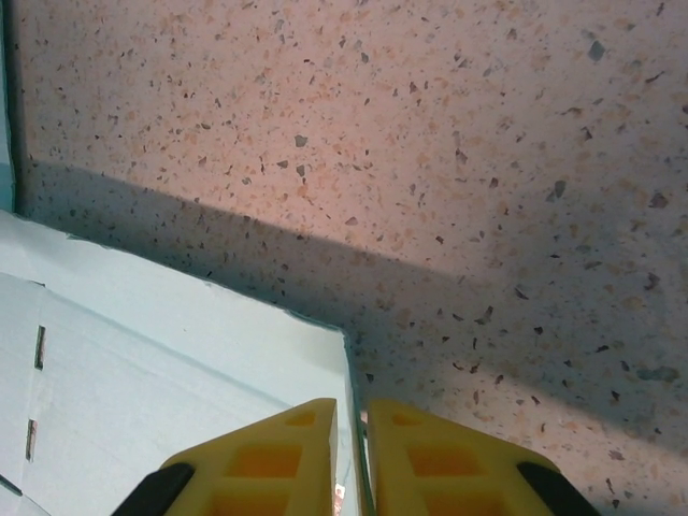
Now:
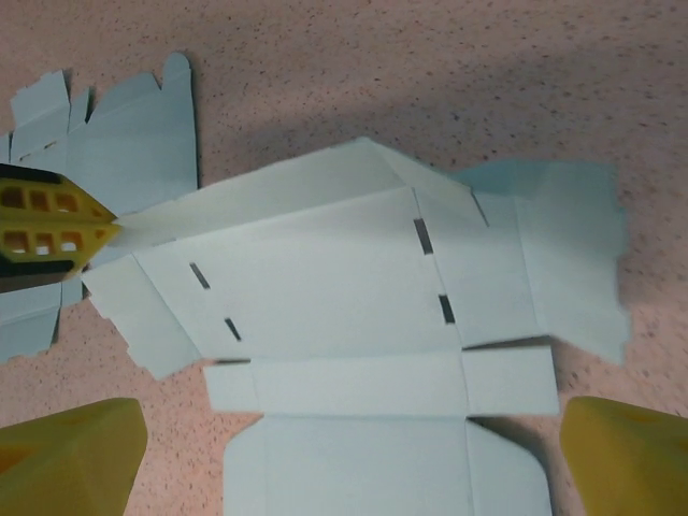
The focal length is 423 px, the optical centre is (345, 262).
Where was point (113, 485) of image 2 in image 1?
on the gripper
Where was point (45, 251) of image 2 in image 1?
out of view
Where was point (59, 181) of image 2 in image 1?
moved
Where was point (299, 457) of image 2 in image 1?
out of view
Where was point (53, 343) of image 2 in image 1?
out of view
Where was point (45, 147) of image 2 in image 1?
out of view
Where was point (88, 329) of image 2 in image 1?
out of view
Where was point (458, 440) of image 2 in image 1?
out of view
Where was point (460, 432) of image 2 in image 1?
out of view
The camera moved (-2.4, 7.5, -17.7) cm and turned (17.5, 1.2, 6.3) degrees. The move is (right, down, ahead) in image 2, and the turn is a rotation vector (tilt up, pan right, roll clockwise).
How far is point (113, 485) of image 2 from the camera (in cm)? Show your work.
Match in image 1: it moves with the camera, so can't triangulate
Estimated depth: about 8.4 cm
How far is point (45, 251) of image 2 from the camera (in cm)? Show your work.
Match in image 1: out of view, so can't triangulate
Estimated depth: about 20.0 cm
